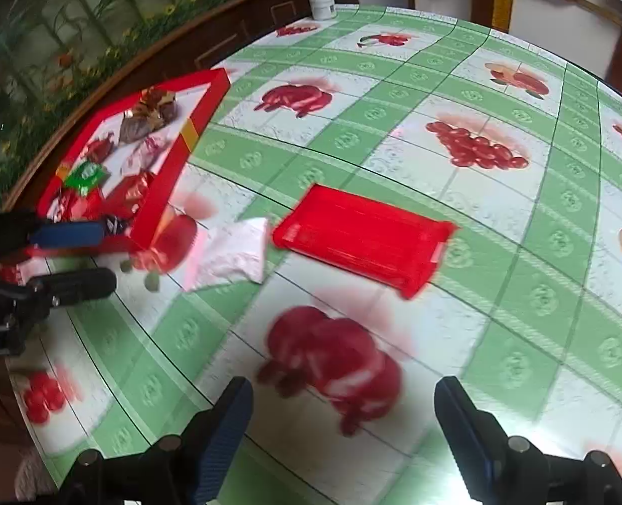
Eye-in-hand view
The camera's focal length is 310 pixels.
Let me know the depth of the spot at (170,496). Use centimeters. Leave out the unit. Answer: 4.9
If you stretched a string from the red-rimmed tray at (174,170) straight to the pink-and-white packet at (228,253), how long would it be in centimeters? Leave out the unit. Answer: 13.9
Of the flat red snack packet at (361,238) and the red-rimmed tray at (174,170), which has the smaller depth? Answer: flat red snack packet
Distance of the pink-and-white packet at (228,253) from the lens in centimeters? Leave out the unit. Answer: 20.4
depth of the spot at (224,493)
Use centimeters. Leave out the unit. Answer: 14.1
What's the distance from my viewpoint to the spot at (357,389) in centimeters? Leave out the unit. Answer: 15.8
